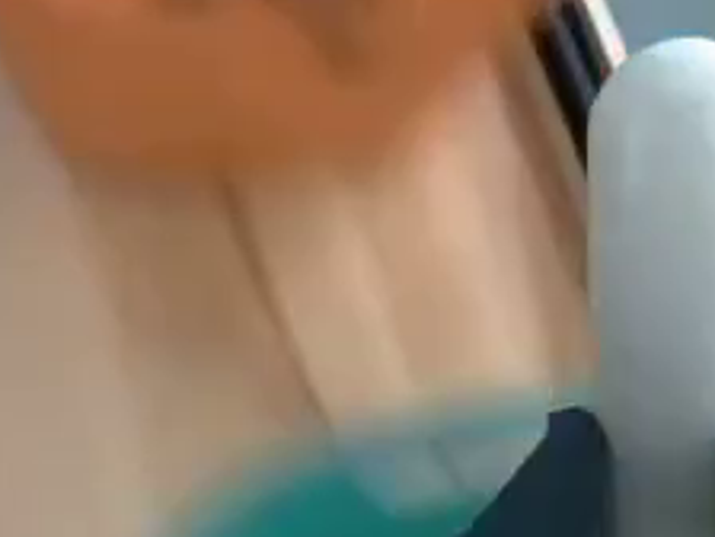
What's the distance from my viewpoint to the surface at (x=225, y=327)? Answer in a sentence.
The surface at (x=225, y=327) has a depth from the camera of 36.2cm.

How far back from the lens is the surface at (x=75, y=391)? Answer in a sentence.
The surface at (x=75, y=391) lies at roughly 34.6cm from the camera.

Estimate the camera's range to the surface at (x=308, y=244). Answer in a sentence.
Along the camera's viewing axis, the surface at (x=308, y=244) is 37.9cm out.

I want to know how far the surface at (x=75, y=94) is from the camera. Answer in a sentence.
Along the camera's viewing axis, the surface at (x=75, y=94) is 32.2cm out.

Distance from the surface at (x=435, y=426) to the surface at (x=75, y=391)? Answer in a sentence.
The 3D distance between the surface at (x=75, y=391) and the surface at (x=435, y=426) comes to 11.3cm.

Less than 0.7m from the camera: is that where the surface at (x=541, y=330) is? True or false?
true

